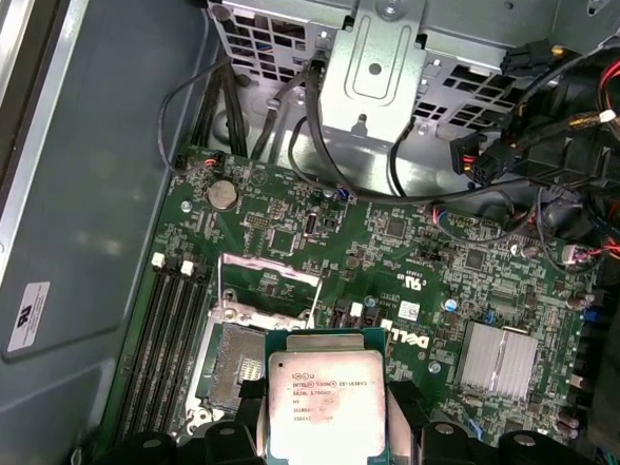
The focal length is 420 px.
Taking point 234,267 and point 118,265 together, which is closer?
point 118,265

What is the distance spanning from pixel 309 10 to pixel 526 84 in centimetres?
12.4

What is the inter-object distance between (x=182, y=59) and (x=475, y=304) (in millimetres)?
255

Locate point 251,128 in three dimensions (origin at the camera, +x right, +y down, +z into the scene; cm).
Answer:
(-4.4, -7.9, 31.4)

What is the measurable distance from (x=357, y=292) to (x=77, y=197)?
182 millimetres

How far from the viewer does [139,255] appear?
0.924ft

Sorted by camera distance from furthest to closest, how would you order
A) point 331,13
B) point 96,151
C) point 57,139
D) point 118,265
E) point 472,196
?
point 472,196 > point 118,265 > point 331,13 > point 96,151 > point 57,139

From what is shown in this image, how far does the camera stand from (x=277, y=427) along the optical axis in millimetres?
148

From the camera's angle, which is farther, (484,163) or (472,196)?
(472,196)

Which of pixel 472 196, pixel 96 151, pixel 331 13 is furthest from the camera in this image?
pixel 472 196

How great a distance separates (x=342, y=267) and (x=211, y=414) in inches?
5.28

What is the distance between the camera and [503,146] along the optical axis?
215 mm

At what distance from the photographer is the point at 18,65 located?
14.8 cm

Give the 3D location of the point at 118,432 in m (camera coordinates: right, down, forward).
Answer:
(-0.131, 0.137, 0.280)

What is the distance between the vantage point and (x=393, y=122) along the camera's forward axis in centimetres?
21.5

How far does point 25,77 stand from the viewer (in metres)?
0.147

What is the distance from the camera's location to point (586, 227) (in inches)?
11.33

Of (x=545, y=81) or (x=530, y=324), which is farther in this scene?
(x=530, y=324)

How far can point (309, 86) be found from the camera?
0.769 ft

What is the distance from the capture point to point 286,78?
0.974ft

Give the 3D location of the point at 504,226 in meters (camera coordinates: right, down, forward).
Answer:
(0.134, -0.004, 0.288)

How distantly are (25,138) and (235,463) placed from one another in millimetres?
133

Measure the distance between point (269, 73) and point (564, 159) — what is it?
0.639ft
